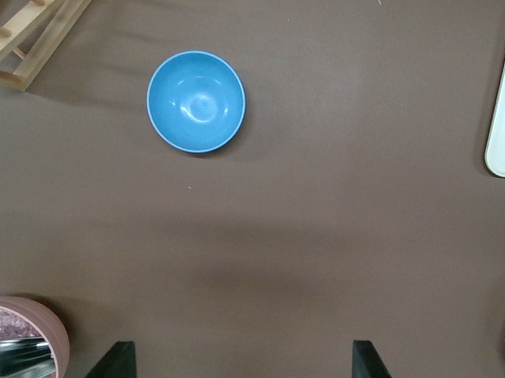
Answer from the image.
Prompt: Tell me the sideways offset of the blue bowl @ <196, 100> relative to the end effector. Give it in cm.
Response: left: 9.5

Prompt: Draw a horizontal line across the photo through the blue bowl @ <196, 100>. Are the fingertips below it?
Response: yes

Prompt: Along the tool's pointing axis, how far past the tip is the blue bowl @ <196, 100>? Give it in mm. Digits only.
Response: 386

